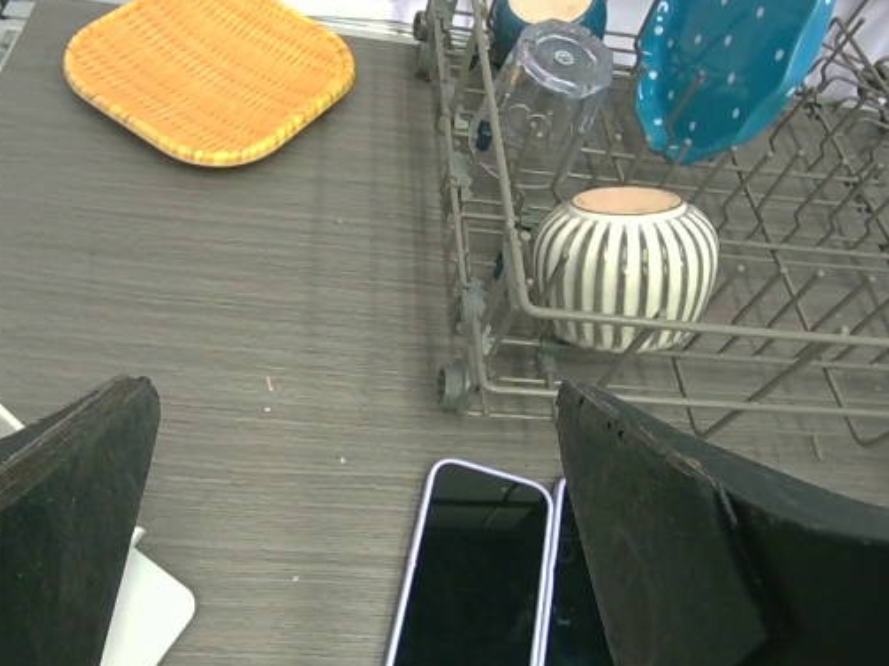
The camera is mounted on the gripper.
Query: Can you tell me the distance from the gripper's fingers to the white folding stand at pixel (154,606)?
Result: 25.9 centimeters from the fingertips.
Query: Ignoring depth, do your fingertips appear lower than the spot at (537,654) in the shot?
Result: No.
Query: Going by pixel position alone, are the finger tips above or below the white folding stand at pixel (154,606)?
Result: In the picture, the finger tips are above the white folding stand at pixel (154,606).
